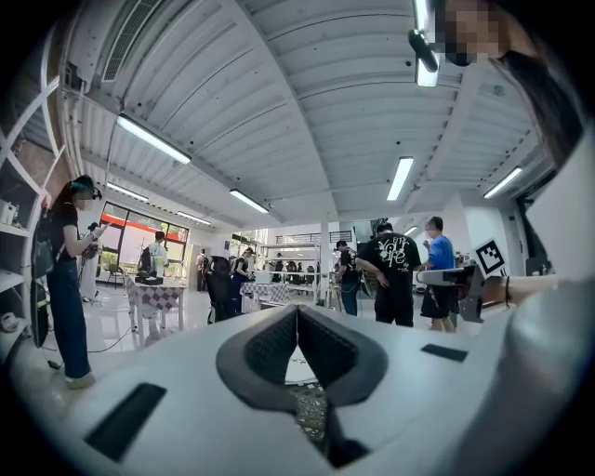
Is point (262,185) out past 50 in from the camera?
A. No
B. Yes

B. Yes

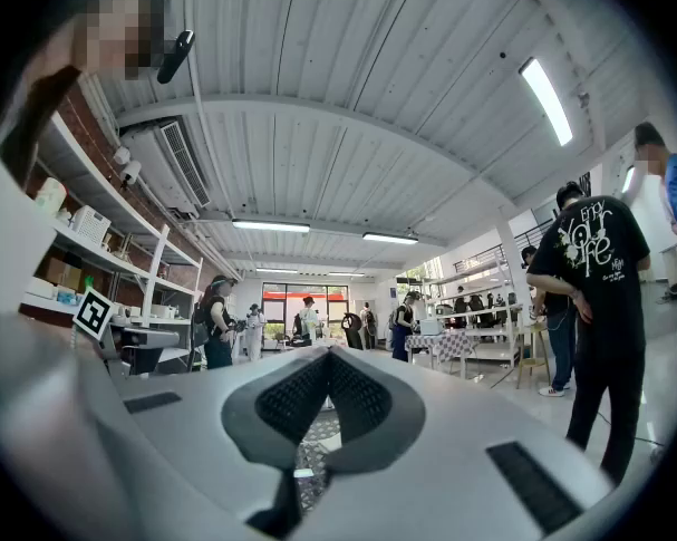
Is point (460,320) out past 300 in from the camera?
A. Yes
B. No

B. No

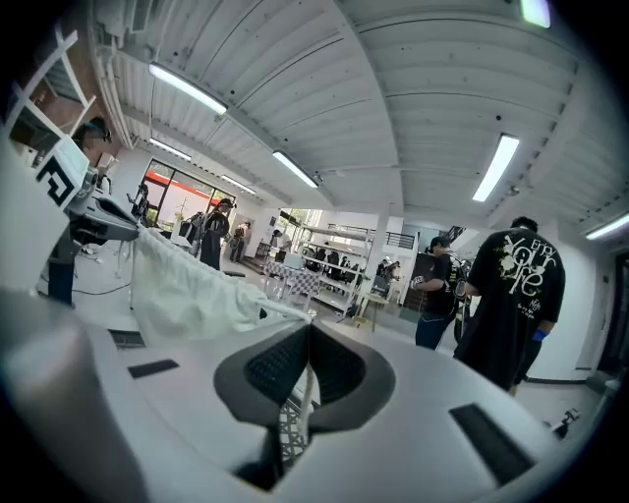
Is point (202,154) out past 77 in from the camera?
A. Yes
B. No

A. Yes

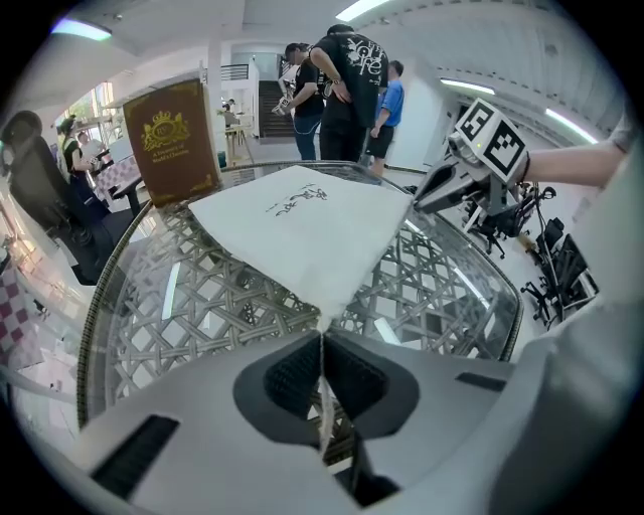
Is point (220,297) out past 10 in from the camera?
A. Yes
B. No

B. No

